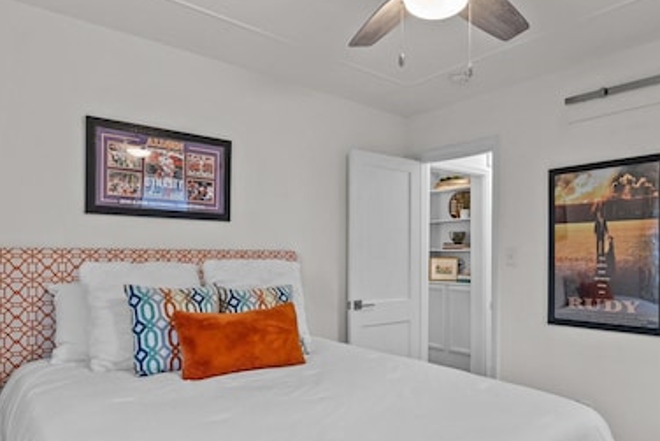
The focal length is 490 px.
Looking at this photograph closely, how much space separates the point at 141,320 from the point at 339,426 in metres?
1.21

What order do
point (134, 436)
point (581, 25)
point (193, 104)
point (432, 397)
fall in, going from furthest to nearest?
point (193, 104) → point (581, 25) → point (432, 397) → point (134, 436)

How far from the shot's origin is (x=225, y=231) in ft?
10.8

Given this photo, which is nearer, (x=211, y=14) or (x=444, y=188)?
(x=211, y=14)

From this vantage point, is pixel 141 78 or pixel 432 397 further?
pixel 141 78

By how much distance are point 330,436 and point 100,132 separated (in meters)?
2.20

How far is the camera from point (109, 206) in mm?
2889

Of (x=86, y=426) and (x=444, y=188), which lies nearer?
(x=86, y=426)

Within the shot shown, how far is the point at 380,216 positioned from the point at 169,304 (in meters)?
1.97

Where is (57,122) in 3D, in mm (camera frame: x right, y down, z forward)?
(-1386, -488, 2781)

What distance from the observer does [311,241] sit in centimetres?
368

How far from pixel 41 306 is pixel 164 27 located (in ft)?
5.22

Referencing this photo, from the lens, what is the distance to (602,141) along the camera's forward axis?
9.59ft

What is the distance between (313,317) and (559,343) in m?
1.74

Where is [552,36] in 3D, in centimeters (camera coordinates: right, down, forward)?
(125, -102, 273)

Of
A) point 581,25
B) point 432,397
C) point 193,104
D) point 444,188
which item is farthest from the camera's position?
point 444,188

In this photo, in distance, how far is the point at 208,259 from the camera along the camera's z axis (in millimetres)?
3120

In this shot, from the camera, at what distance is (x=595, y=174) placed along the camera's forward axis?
2918 millimetres

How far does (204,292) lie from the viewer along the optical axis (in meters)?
2.53

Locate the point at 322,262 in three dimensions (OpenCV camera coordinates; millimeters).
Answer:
(-43, 330, 3714)

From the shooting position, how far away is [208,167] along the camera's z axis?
10.6 feet

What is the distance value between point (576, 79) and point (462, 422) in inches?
98.7

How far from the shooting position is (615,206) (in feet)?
9.23
